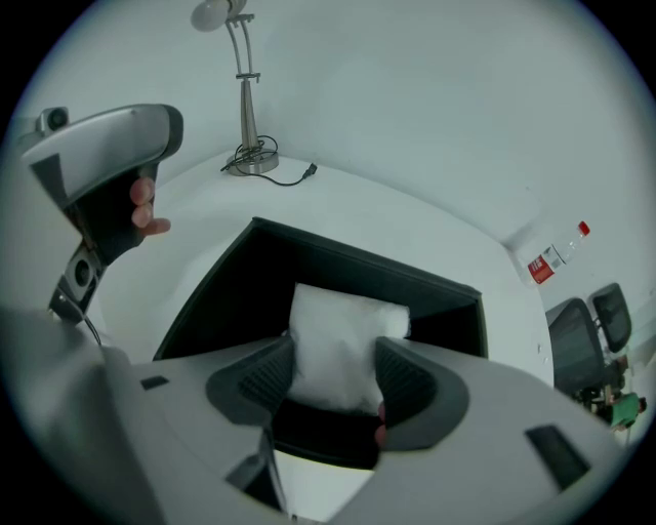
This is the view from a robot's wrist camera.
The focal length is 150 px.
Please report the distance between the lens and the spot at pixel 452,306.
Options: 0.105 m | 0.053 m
0.105 m
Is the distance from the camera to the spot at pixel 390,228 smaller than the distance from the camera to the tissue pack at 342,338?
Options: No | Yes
No
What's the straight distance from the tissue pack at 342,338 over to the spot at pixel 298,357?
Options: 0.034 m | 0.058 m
0.034 m
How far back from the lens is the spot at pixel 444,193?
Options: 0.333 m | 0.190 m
0.333 m
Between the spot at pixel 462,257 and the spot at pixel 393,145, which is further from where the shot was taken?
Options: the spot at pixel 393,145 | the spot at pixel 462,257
the spot at pixel 393,145
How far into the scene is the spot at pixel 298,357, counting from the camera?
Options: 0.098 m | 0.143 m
0.098 m
